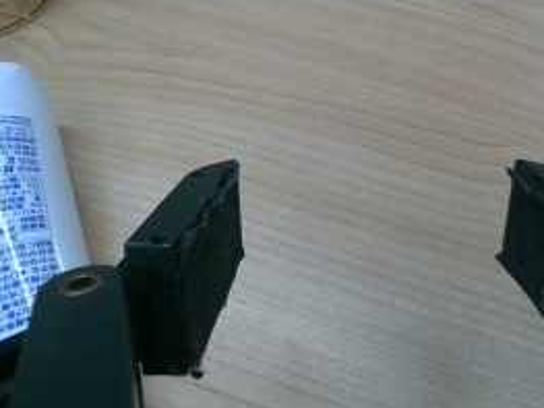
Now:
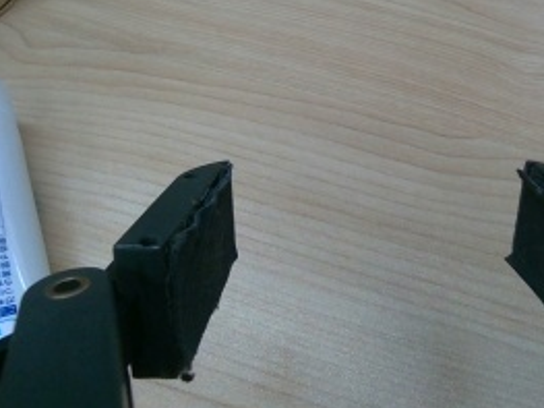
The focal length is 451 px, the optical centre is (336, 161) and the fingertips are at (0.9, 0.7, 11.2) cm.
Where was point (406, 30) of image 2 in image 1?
[436, 34]
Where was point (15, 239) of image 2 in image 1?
[61, 241]
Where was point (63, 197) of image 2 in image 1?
[102, 199]
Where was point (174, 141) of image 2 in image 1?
[208, 145]
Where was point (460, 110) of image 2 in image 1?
[493, 118]
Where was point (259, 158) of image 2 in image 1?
[292, 163]
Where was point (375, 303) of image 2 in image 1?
[381, 301]
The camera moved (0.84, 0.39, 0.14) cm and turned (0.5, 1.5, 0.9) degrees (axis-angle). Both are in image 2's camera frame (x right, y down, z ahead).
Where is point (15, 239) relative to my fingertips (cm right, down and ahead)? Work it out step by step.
In image 1: (61, 241)
Lens distortion: small
Without the rotation = (61, 241) rotated by (-0.5, -1.5, -0.9) degrees = (45, 251)
Parallax in x = 45 − 15 = 30 px
Pixels from centre = 45 − 336 = -291 px
Depth = (focal length × move right − pixels from centre × move ahead) / parallax = (451 × 0.84 − (-291) × 0.14) / 30 = (378.84 − (-40.74)) / 30 = 419.58 / 30 = 14.0 cm
Right of the camera ≈ -10.1 cm
Down from the camera ≈ 2.5 cm
From the fingertips = (right, down, depth) − fingertips = (-10.1, 2.5, 14.0) − (0.9, 0.7, 11.2) = (-11.0, 1.8, 2.8) cm
Between the fingers? no
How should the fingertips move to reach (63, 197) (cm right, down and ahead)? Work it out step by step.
In image 1: (102, 199)
Lens distortion: small
Without the rotation = (102, 199) rotated by (-0.5, -1.5, -0.9) degrees = (87, 207)
Parallax in x = 87 − 63 = 24 px
Pixels from centre = 87 − 336 = -249 px
Depth = (focal length × move right − pixels from centre × move ahead) / parallax = (451 × 0.84 − (-249) × 0.14) / 24 = (378.84 − (-34.86)) / 24 = 413.7 / 24 = 17.2 cm
Right of the camera = (x − centre x) × depth / focal length = (63 − 336) × 17.2 / 451 = -10.4 cm
Down from the camera = (y − centre y) × depth / focal length = (197 − 161) × 17.2 / 451 = 1.4 cm
From the fingertips = (right, down, depth) − fingertips = (-10.4, 1.4, 17.2) − (0.9, 0.7, 11.2) = (-11.3, 0.7, 6.0) cm
Between the fingers? no
